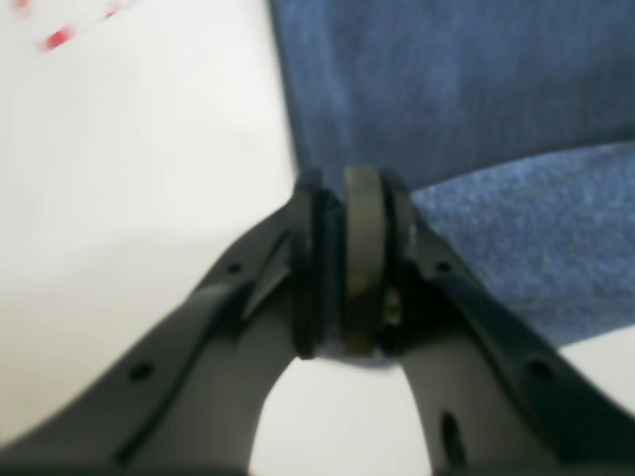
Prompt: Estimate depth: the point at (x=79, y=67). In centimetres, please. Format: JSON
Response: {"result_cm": 26.1}

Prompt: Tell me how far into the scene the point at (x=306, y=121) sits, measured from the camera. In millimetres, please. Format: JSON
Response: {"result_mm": 222}

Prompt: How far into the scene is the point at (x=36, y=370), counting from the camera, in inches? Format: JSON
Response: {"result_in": 11.9}

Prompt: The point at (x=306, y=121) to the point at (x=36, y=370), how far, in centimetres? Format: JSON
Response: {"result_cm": 24.3}

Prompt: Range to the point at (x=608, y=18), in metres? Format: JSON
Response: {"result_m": 0.176}

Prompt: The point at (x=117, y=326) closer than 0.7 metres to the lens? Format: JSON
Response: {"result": true}

